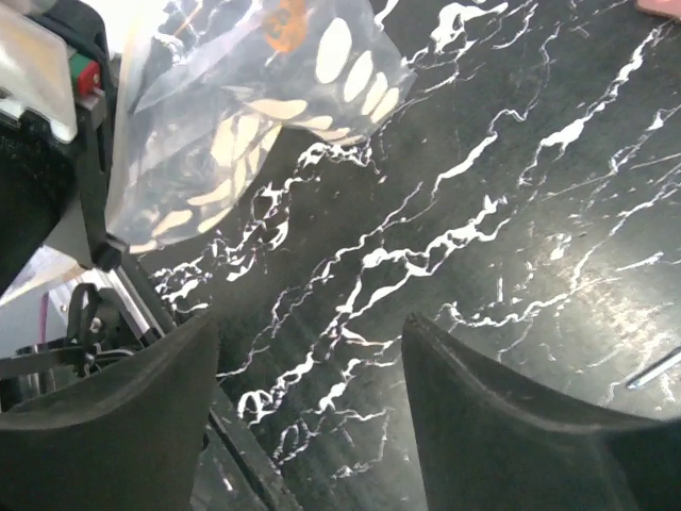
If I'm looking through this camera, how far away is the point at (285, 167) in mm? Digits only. 407
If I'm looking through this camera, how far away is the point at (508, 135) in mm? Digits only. 345
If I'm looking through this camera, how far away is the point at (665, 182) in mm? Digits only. 309
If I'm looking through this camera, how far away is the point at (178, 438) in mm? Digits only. 103
